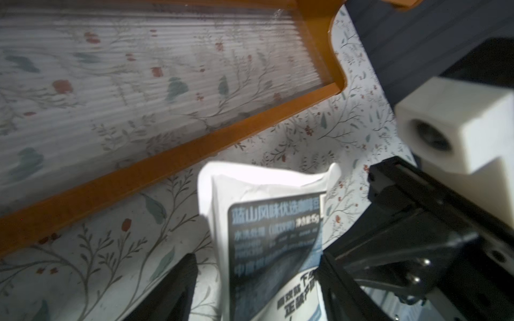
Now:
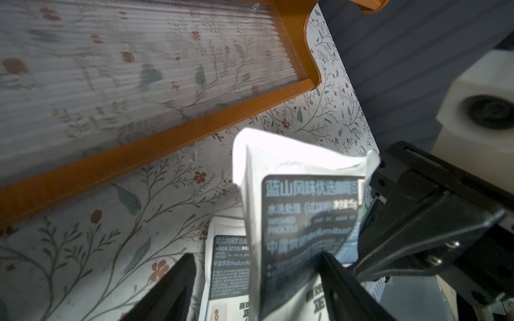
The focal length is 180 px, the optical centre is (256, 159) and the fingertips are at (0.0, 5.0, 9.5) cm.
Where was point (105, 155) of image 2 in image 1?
[135, 167]
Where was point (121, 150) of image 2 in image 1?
[149, 162]
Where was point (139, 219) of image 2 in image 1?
[164, 228]
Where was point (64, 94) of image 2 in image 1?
[102, 110]
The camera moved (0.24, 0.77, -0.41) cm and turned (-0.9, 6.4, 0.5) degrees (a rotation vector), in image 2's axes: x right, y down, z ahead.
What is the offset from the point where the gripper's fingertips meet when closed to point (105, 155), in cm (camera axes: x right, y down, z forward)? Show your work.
Same point in image 1: (135, 167)
Lens distortion: small
Corrected for the turn = (135, 167) rotated by (0.9, -6.4, -0.5) degrees = (103, 166)
Disparity in y = 166 − 155 = 11 px
Pixels from centre = 166 − 159 = 7 px
Depth = (focal length × move down − pixels from centre × move ahead) ÷ disparity = (180 × 0.77 − 7 × (-0.41)) ÷ 11 = (138.6 − (-2.87)) ÷ 11 = 141.47 ÷ 11 = 12.9 cm
Right of the camera = (x − centre x) × depth ÷ focal length = (105 − 256) × 12.9 ÷ 180 = -10.8 cm
Down from the camera = (y − centre y) × depth ÷ focal length = (155 − 159) × 12.9 ÷ 180 = -0.3 cm
Offset = (right, down, depth) − fingertips = (-10.8, -0.3, 12.9) − (0.0, 5.0, 9.5) = (-10.8, -5.3, 3.4) cm
Between the fingers? no
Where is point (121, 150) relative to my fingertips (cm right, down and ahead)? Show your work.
Same point in image 1: (149, 162)
Lens distortion: small
Corrected for the turn = (149, 162) rotated by (0.9, -6.4, -0.5) degrees = (120, 160)
Disparity in y = 160 − 150 = 10 px
Pixels from centre = 160 − 159 = 1 px
Depth = (focal length × move down − pixels from centre × move ahead) ÷ disparity = (180 × 0.77 − 1 × (-0.41)) ÷ 10 = (138.6 − (-0.41)) ÷ 10 = 139.01 ÷ 10 = 13.9 cm
Right of the camera = (x − centre x) × depth ÷ focal length = (121 − 256) × 13.9 ÷ 180 = -10.4 cm
Down from the camera = (y − centre y) × depth ÷ focal length = (150 − 159) × 13.9 ÷ 180 = -0.7 cm
Offset = (right, down, depth) − fingertips = (-10.4, -0.7, 13.9) − (0.0, 5.0, 9.5) = (-10.4, -5.7, 4.4) cm
Between the fingers? no
